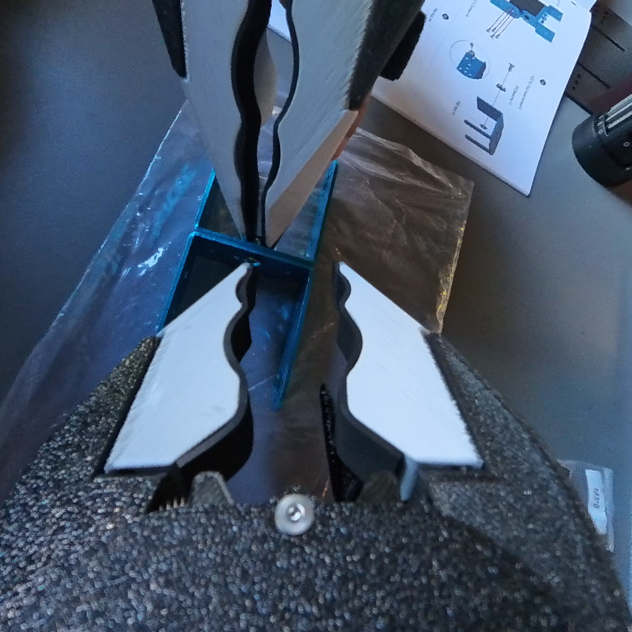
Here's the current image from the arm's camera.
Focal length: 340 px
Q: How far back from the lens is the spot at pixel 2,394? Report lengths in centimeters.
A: Depth: 12.9 cm.
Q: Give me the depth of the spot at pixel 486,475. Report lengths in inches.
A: The depth is 2.5 in.
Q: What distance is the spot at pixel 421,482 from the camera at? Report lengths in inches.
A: Somewhere near 2.5 in.
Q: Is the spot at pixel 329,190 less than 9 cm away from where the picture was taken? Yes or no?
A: no
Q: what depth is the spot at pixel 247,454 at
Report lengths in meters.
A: The spot at pixel 247,454 sits about 0.079 m away.
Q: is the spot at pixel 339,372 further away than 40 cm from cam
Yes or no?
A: no
